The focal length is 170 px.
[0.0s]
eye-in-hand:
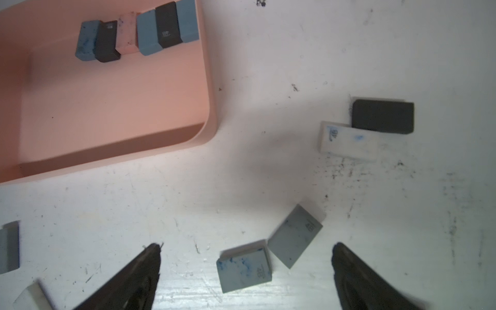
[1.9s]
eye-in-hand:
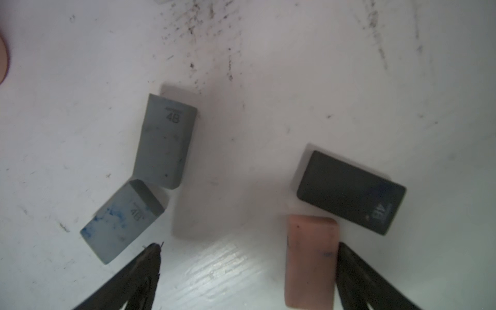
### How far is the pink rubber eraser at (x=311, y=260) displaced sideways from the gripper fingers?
1.3 inches to the right

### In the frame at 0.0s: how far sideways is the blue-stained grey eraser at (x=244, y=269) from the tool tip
0.1 inches to the left

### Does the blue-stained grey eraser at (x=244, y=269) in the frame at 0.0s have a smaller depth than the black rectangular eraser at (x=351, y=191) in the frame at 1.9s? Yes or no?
no

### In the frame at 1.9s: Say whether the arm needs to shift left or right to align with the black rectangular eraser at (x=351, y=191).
right

